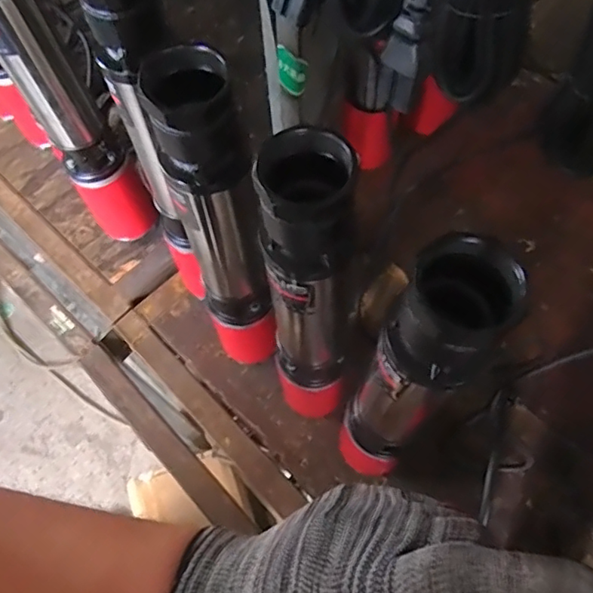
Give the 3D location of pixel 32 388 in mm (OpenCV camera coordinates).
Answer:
(-728, 253, 1501)

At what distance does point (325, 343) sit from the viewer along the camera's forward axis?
1.655ft

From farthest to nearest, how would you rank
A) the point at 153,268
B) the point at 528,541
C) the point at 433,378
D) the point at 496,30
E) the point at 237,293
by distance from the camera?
the point at 153,268 → the point at 528,541 → the point at 237,293 → the point at 496,30 → the point at 433,378

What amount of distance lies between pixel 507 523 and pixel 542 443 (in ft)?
0.34

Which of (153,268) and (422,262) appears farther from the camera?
(153,268)

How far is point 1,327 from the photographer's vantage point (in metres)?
1.53

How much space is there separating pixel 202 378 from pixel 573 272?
1.698ft

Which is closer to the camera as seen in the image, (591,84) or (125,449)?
(591,84)

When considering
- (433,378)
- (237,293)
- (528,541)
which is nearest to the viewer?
(433,378)

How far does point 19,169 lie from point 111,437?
83.2cm

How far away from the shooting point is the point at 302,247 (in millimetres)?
324

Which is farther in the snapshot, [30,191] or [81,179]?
[30,191]

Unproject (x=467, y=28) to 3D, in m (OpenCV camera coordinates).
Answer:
(0.122, -0.191, 0.387)

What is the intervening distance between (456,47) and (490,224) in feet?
1.35

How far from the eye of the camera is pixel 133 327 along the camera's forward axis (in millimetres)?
729

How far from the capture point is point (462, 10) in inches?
14.63

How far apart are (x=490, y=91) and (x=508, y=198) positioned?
397mm

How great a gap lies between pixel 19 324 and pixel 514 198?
1345mm

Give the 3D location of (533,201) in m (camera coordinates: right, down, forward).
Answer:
(0.343, -0.138, 0.790)

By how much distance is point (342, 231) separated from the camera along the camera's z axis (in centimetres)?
31.8

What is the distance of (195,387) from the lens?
2.282ft

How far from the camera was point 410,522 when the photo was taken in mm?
210

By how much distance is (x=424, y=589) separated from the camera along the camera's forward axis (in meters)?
0.17
